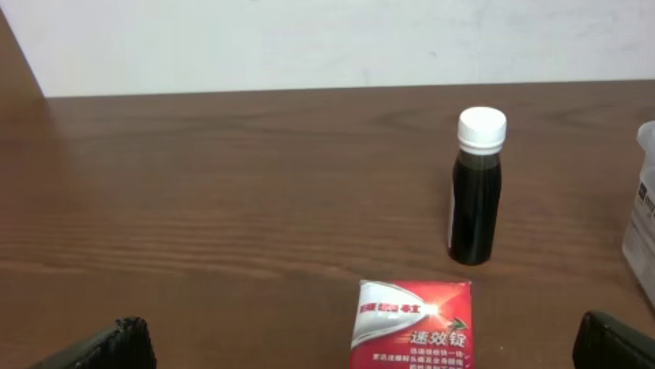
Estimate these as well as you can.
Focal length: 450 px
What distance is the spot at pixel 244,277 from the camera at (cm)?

33.9 cm.

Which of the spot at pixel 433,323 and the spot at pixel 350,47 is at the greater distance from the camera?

The spot at pixel 350,47.

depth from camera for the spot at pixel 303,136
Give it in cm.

50.6 cm.

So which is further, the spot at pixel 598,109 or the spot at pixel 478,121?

The spot at pixel 598,109.

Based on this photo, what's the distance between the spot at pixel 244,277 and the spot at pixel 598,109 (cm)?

43.2 cm.

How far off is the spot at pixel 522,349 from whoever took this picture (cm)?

26.6 cm.

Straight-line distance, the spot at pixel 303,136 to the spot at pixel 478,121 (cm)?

26.6 cm.

